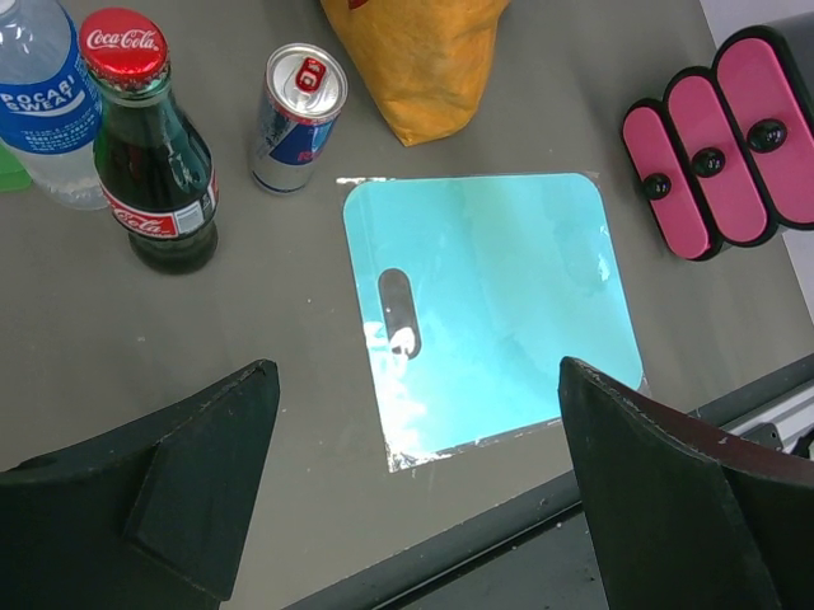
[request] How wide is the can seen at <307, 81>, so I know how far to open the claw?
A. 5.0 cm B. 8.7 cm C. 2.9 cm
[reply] A
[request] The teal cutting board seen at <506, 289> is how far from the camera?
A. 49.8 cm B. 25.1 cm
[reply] A
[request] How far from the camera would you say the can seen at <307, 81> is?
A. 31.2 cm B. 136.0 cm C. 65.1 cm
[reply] A
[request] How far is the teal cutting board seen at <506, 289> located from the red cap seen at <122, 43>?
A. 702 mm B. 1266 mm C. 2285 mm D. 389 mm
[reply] D
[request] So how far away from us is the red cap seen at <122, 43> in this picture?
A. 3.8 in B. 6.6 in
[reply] B
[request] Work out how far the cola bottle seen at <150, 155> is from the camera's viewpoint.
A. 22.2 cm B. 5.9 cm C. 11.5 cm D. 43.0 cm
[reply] A
